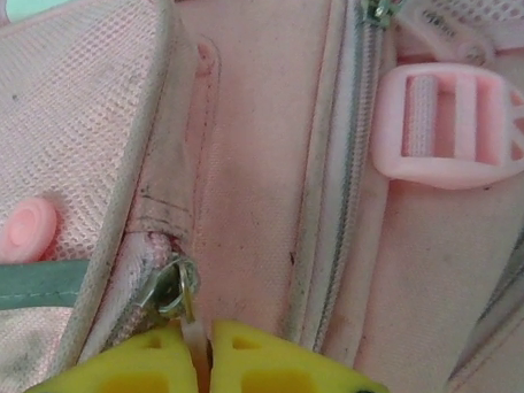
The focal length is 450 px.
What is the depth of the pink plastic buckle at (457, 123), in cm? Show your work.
True span ≈ 3.4 cm
Edges: (450, 189), (465, 65)
Span in the image = √((465 − 450)² + (189 − 65)²) = 125 px
Depth = focal length × true span ÷ span in the image = 450 × 3.4 ÷ 125 = 12.2 cm
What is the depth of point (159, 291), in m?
0.08
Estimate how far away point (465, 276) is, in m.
0.12
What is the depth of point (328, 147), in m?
0.12
